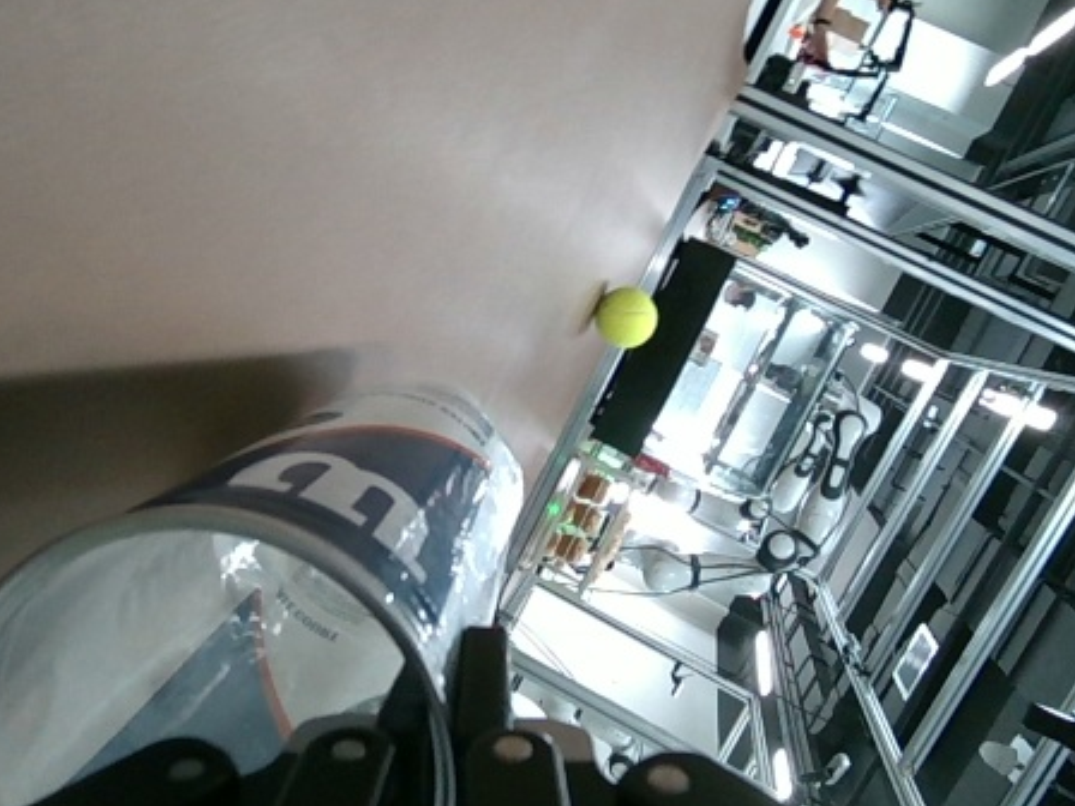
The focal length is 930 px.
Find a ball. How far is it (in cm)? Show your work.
Pixel: (629, 315)
Edges: (604, 338), (647, 295)
Apparent span = sqrt((647 - 604)^2 + (338 - 295)^2) = 61 px
Actual span: about 6.3 cm
Depth = focal length * actual span / apparent span = 930 * 6.3 / 61 = 96.0 cm
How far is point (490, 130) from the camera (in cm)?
33.8
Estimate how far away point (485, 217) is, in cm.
39.1
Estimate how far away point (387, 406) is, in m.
0.23
